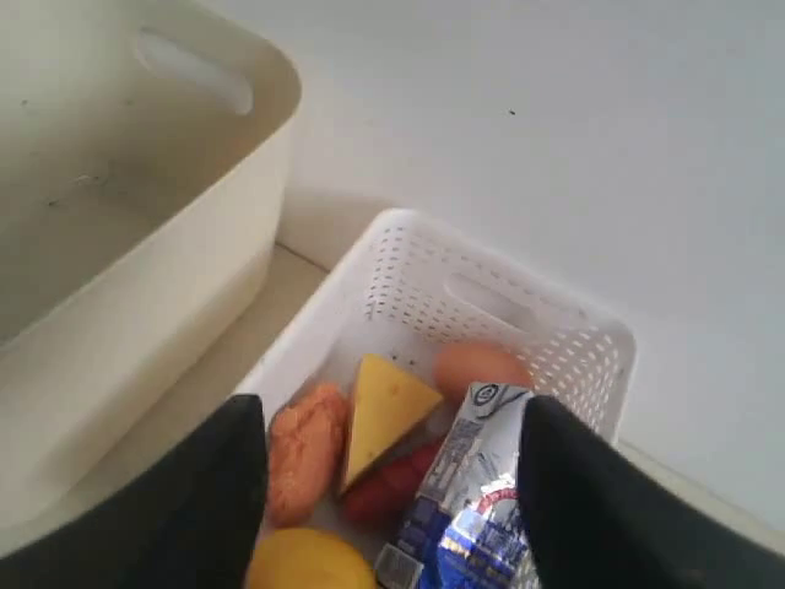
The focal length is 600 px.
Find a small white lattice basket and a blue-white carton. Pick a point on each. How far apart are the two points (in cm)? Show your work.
Small white lattice basket: at (405, 264), depth ≈ 34.2 cm
Blue-white carton: at (460, 503), depth ≈ 25.2 cm
Difference in the image plane ≈ 10.2 cm
Depth difference = 34.2 - 25.2 = 9.0 cm
Straight-line distance = √(difference in the image plane² + depth difference²) = √(10.2² + 9.0²) = 13.6 cm
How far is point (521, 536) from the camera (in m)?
0.254
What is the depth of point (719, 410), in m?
0.311
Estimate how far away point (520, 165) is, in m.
0.276
